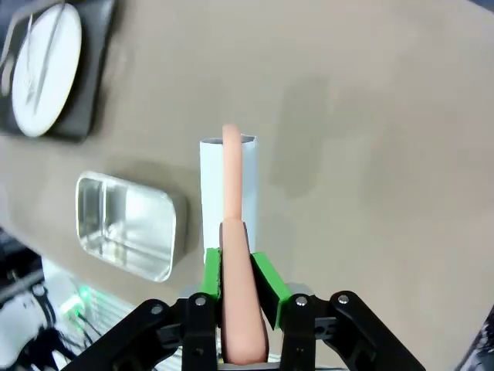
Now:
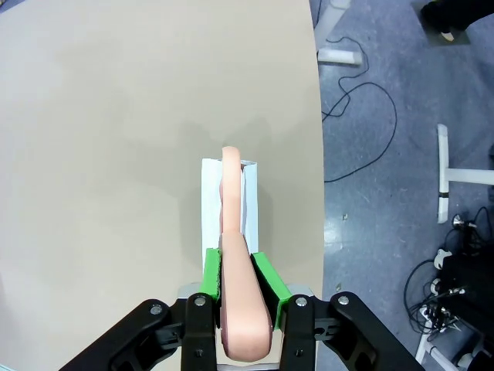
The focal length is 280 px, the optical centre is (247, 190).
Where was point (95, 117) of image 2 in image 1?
[413, 114]
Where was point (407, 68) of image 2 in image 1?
out of view
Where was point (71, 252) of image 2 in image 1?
[353, 223]
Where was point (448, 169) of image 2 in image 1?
out of view
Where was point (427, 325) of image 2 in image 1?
[481, 341]
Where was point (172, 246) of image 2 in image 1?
[442, 235]
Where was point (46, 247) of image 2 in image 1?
[324, 213]
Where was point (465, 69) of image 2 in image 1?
out of view
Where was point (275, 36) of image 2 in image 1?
out of view
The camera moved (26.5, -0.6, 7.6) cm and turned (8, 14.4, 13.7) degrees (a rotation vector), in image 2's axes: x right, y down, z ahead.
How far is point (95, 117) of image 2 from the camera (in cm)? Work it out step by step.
Same point in image 1: (413, 114)
Lens distortion: too large to triangulate
Depth: about 26.6 cm
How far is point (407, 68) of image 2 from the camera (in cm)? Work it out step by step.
Same point in image 1: out of view, so can't triangulate
Depth: about 103.1 cm
